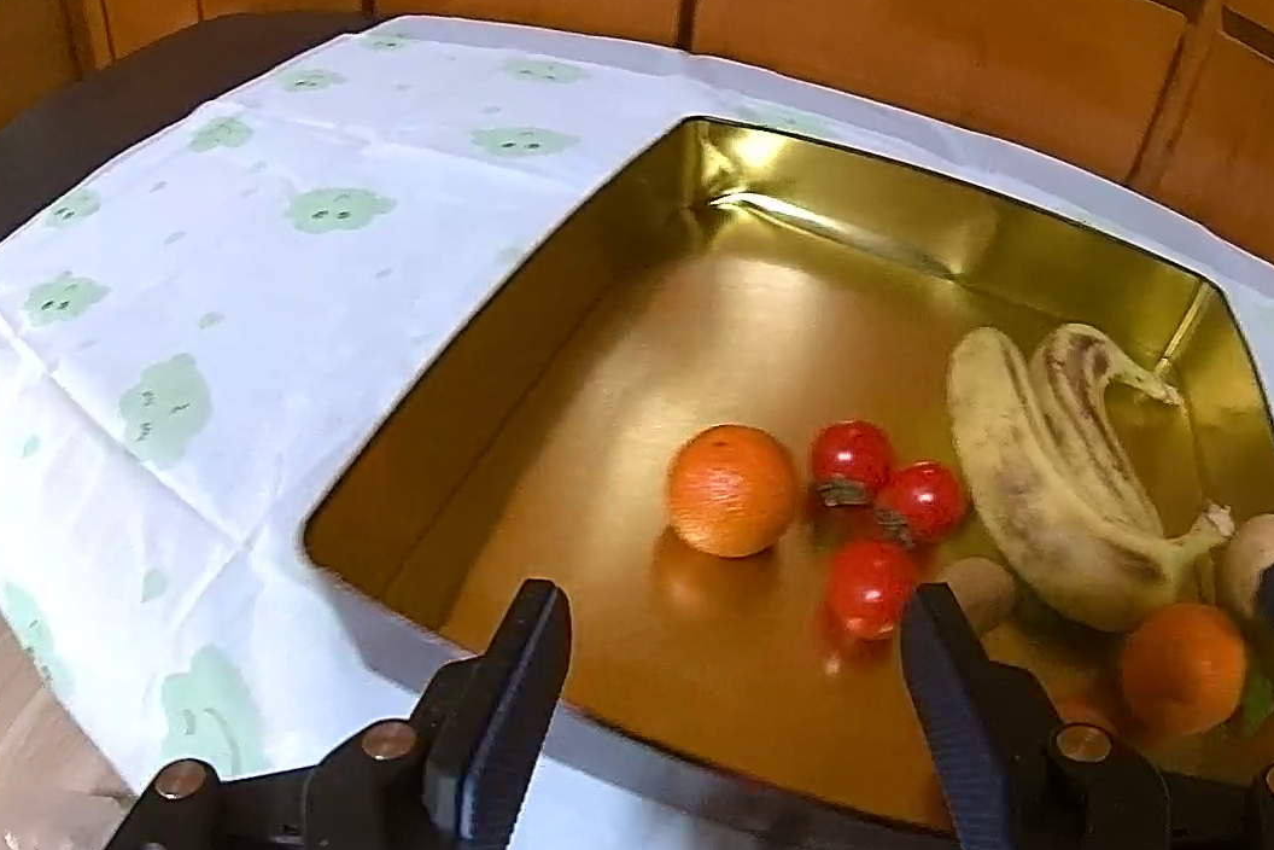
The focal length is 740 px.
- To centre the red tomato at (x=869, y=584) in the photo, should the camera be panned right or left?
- right
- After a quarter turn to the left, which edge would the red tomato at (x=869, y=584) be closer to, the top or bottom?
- top
